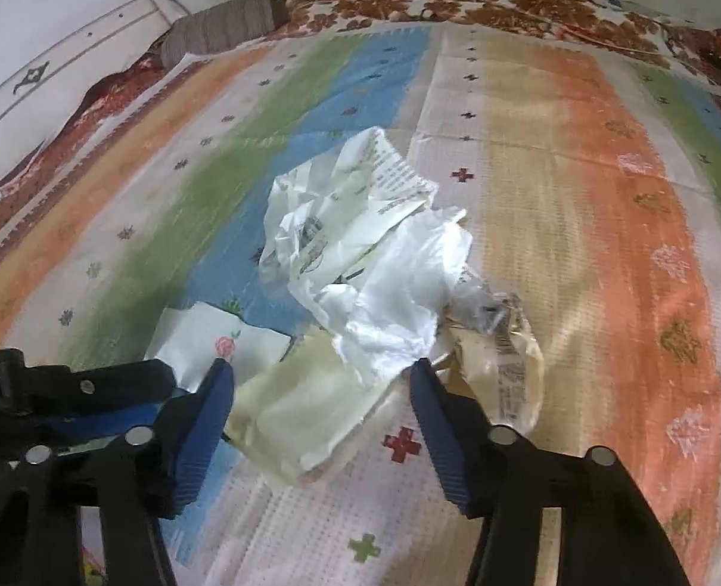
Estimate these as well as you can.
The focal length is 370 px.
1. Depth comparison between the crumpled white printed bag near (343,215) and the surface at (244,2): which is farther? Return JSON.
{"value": "surface at (244,2)"}
